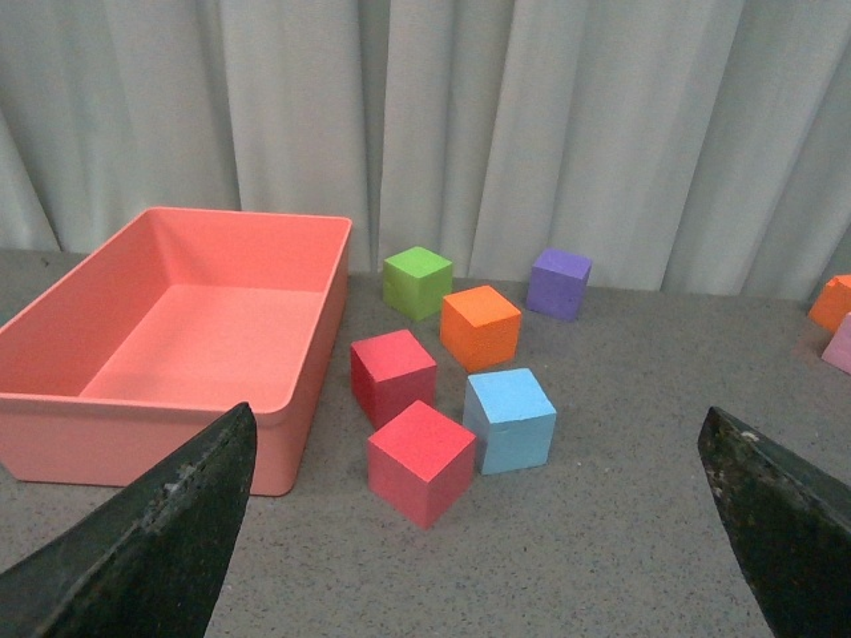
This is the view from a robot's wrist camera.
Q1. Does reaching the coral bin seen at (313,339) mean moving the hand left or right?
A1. left

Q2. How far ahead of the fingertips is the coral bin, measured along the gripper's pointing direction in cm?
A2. 29.1 cm

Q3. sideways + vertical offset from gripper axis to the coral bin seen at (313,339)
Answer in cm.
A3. 10.1 cm left, then 15.9 cm down

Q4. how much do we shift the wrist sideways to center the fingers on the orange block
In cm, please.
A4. 4.6 cm right

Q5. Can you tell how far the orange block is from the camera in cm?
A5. 52.9 cm

